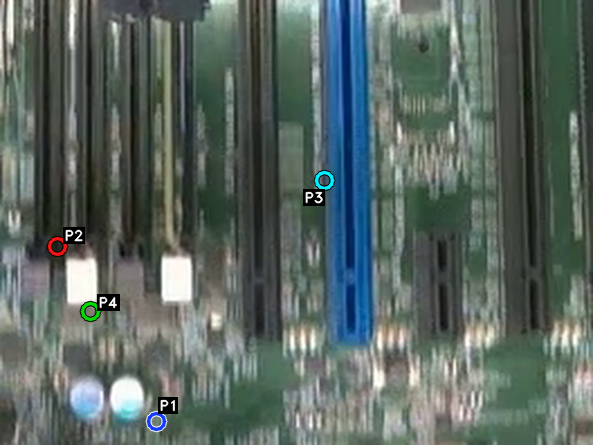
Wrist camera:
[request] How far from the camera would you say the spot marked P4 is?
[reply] 7.9 inches
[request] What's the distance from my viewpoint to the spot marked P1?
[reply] 7.9 inches
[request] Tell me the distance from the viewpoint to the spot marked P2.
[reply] 7.9 inches
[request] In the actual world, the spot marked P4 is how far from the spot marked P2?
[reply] 0.7 inches
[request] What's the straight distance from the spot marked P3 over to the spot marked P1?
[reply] 2.7 inches
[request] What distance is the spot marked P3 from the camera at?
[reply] 8.2 inches
